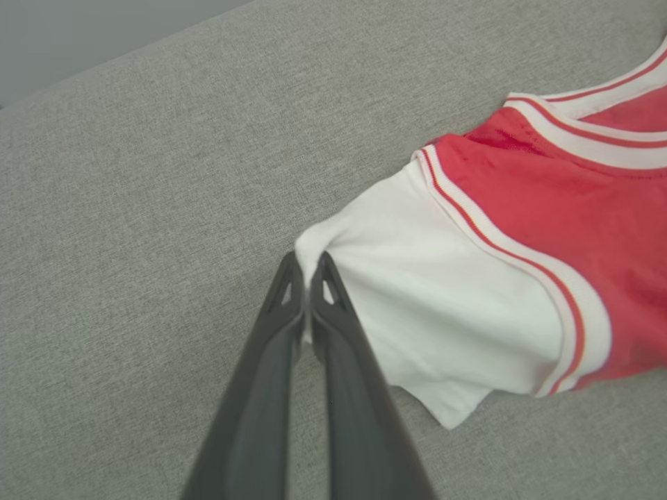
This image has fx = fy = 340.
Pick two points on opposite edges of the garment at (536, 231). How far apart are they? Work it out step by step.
Actual span ≈ 15.6 cm
Opposite edges: (511, 94), (565, 390)
Span in the image = √((565 − 511)² + (390 − 94)²) = 301 px
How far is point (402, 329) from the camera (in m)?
0.137
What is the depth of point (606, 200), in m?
0.170
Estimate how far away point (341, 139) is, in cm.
19.5
